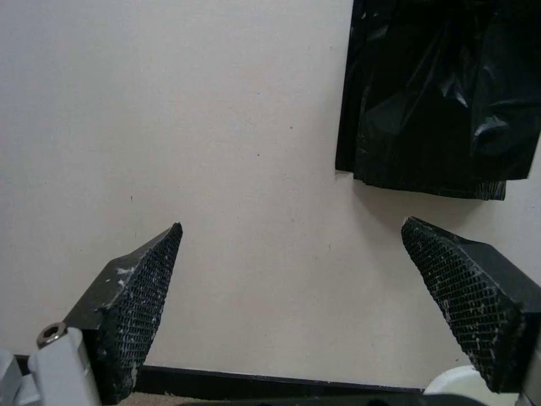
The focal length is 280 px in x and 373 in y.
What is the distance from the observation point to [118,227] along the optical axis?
0.58 metres

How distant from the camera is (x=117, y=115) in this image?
21.25 inches

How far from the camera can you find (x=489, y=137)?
0.39 m

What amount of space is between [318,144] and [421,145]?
0.567ft

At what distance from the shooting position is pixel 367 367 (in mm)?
589

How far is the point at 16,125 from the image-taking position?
0.56 metres

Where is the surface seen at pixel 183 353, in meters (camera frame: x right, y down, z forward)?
(-0.194, 0.252, 0.620)

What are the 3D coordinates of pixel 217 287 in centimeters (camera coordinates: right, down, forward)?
(-11.2, 13.0, 58.6)

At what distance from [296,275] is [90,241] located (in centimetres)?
44.9

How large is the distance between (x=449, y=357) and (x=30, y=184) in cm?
93.2

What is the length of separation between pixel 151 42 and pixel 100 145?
18.9 centimetres

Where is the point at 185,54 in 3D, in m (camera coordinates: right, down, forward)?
(-0.157, -0.213, 0.511)

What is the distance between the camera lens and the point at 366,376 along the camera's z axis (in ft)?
1.94

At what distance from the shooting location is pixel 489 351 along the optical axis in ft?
0.28

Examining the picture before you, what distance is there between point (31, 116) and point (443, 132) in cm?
76.4

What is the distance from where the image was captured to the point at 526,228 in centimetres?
51.5

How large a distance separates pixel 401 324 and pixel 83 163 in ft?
2.32

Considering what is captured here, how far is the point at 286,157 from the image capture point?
0.53m
